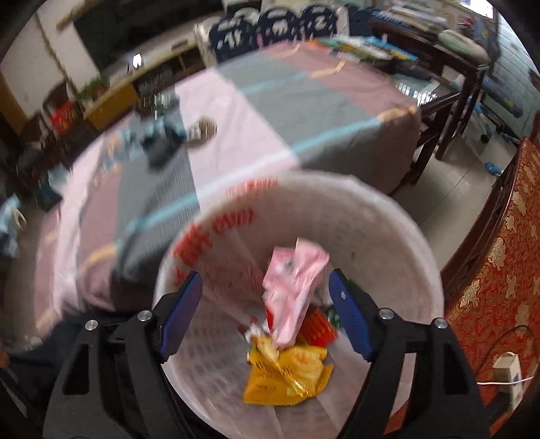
Depth check: is the point at 205,277 in front of the point at 175,365 from the camera's point of view?
(1) Yes (2) No
Answer:
2
How far away from the viewer does the point at 252,387 sit?
(1) 31.8 centimeters (2) 4.5 centimeters (3) 16.6 centimeters (4) 8.7 centimeters
Answer:
3
If I drew a straight line from the point at 129,270 to the point at 407,316, how long would it be?
(1) 32.7 centimeters (2) 59.6 centimeters (3) 198.0 centimeters (4) 108.7 centimeters
Answer:
1
In this picture, how far from the camera is the point at 407,316?
(1) 15.9 centimeters (2) 8.2 centimeters
Answer:
1
Distance of the point at 339,284 from the lens?
(1) 71.5 centimeters (2) 10.2 centimeters (3) 37.4 centimeters (4) 19.5 centimeters
Answer:
2
